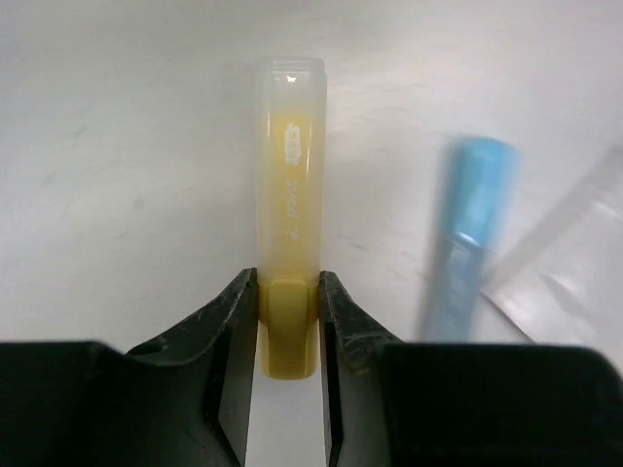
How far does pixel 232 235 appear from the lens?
0.603 feet

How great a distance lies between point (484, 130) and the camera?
6.41 inches

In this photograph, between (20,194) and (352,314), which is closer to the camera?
(352,314)

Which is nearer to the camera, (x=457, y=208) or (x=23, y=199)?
(x=457, y=208)

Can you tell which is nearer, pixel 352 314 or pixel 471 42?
pixel 352 314

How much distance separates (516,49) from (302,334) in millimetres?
143

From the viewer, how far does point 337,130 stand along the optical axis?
6.65 inches

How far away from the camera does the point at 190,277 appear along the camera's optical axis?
190 mm

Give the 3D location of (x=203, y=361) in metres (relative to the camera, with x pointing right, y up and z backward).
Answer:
(-0.018, -0.023, -0.069)

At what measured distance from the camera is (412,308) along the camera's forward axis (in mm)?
182

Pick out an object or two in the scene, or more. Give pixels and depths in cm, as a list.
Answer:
- blue marker [472, 224]: 16.6 cm
- yellow marker [289, 195]: 13.8 cm

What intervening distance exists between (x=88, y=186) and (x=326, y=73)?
126 millimetres

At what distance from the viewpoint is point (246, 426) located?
12.0 centimetres

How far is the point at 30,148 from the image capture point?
0.604ft

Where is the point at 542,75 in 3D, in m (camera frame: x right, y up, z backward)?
(0.099, 0.067, -0.156)

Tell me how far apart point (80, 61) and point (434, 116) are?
0.530 ft

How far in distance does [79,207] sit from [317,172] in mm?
126

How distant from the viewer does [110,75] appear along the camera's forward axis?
173 mm
